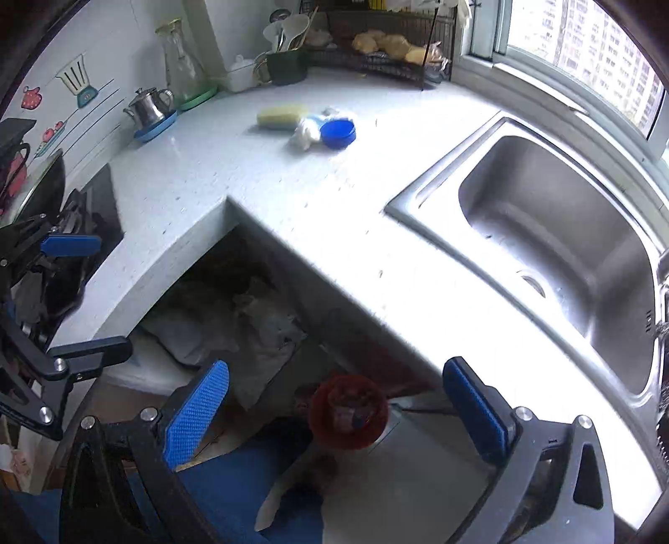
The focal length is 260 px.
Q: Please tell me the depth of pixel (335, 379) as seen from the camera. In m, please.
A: Approx. 0.674 m
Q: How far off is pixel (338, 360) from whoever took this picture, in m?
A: Approx. 0.836 m
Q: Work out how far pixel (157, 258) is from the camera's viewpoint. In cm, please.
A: Approx. 22.9 cm
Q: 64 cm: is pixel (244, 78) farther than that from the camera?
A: No
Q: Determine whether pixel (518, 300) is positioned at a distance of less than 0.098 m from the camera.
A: No
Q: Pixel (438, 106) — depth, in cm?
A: Approx. 32.9 cm
